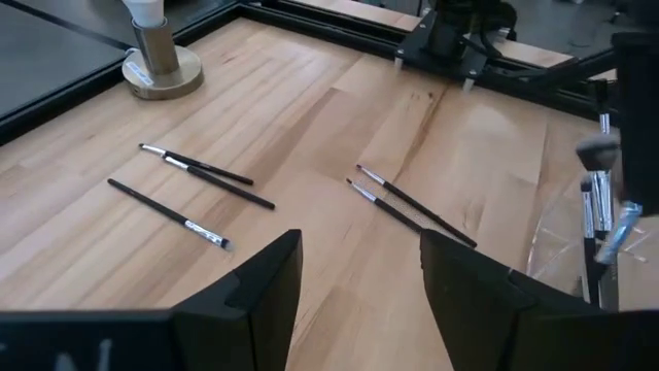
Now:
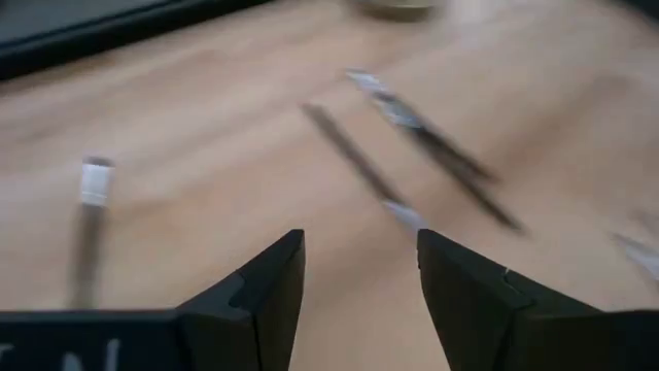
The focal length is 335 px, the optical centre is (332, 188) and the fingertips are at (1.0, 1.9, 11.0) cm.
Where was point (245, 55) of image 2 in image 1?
[45, 160]
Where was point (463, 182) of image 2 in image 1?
[235, 193]
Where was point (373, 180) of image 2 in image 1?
[169, 214]
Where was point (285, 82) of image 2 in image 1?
[85, 171]
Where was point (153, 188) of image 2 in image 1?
out of view
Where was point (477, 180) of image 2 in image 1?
[244, 188]
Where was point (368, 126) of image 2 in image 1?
[161, 178]
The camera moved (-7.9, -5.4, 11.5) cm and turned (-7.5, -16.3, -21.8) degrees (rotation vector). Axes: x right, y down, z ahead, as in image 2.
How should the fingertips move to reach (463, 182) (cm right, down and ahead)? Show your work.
In image 1: (235, 193)
Lens distortion: small
With the camera's turn undone = (235, 193) rotated by (7.5, 16.3, 21.8) degrees = (343, 133)
Disparity in x = 343 - 463 = -120 px
Pixels from centre = 343 - 332 = 11 px
Depth = (focal length * move right - pixels from centre * move ahead) / disparity = (335 * (-7.9) - 11 * 11.5) / (-120) = (-2646.5 - 126.5) / (-120) = -2773 / (-120) = 23.1 cm
Right of the camera = (x - centre x) * depth / focal length = (463 - 332) * 23.1 / 335 = 9.0 cm
Down from the camera = (y - centre y) * depth / focal length = (182 - 188) * 23.1 / 335 = -0.4 cm
From the fingertips = (right, down, depth) - fingertips = (9.0, -0.4, 23.1) - (1.0, 1.9, 11.0) = (8.0, -2.3, 12.1) cm
Between the fingers? no
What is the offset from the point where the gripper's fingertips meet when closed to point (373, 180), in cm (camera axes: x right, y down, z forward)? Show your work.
In image 1: (169, 214)
Lens distortion: small
With the camera's turn undone = (169, 214) rotated by (7.5, 16.3, 21.8) degrees = (282, 130)
Disparity in x = 282 - 373 = -91 px
Pixels from centre = 282 - 332 = -50 px
Depth = (focal length * move right - pixels from centre * move ahead) / disparity = (335 * (-7.9) - (-50) * 11.5) / (-91) = (-2646.5 - (-575)) / (-91) = -2071.5 / (-91) = 22.8 cm
Right of the camera = (x - centre x) * depth / focal length = (373 - 332) * 22.8 / 335 = 2.8 cm
Down from the camera = (y - centre y) * depth / focal length = (180 - 188) * 22.8 / 335 = -0.5 cm
From the fingertips = (right, down, depth) - fingertips = (2.8, -0.5, 22.8) - (1.0, 1.9, 11.0) = (1.8, -2.4, 11.8) cm
Between the fingers? no
